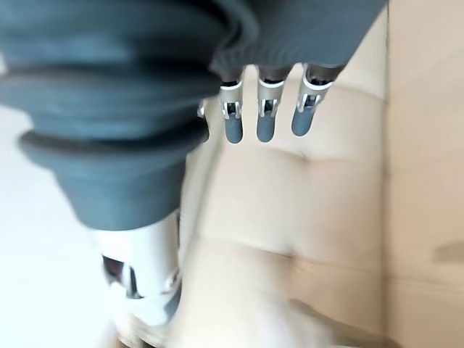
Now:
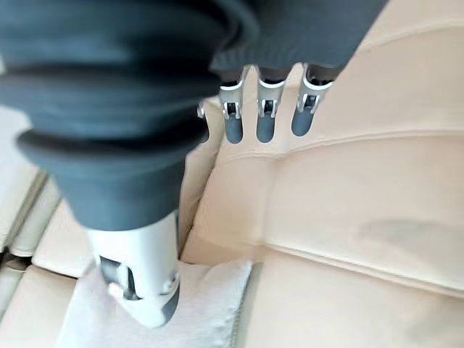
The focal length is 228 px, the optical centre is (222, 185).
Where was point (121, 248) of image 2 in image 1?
on the gripper
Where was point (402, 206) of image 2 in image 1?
out of view
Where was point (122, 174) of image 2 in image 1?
on the gripper
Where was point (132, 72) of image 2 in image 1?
on the gripper
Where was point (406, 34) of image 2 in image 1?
out of view
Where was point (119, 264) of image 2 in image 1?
on the gripper
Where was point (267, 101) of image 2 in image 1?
on the gripper
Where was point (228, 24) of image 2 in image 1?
on the gripper
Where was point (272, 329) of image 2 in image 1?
out of view
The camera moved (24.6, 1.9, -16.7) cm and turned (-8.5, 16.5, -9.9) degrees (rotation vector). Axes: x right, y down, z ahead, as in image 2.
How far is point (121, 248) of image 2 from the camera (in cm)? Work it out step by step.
Same point in image 1: it moves with the camera, so can't triangulate
Depth by eye ≈ 6.9 cm
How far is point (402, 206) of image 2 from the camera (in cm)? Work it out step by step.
Same point in image 1: out of view, so can't triangulate
Depth by eye ≈ 28.8 cm
